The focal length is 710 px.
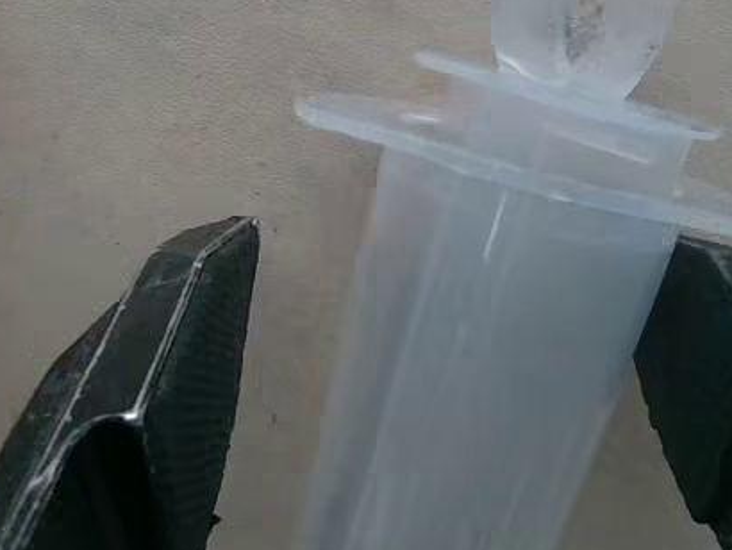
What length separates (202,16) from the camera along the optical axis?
113mm

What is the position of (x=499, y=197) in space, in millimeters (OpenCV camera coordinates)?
(14, -8, 76)

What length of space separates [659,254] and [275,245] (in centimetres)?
6.2

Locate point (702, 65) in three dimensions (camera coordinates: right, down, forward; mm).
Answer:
(50, -31, 101)

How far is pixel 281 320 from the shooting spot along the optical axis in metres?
0.120

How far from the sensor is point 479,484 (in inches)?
3.52

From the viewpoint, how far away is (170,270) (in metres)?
0.080

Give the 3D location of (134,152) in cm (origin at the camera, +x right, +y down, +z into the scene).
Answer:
(-3.9, -2.1, 11.9)

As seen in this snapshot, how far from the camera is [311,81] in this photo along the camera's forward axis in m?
0.113

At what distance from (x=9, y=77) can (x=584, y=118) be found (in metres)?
0.097

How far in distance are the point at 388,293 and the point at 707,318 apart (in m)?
0.037

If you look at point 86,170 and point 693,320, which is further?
point 86,170

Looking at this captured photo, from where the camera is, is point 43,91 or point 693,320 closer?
point 693,320

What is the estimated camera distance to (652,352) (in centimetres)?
9.0

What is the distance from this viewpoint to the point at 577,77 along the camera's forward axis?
85 millimetres

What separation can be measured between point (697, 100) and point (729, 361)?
4.5 cm

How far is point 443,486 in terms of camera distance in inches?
3.52

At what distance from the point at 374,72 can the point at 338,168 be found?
1.6cm

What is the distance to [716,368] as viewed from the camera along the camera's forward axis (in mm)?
78

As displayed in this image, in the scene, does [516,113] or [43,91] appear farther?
[43,91]
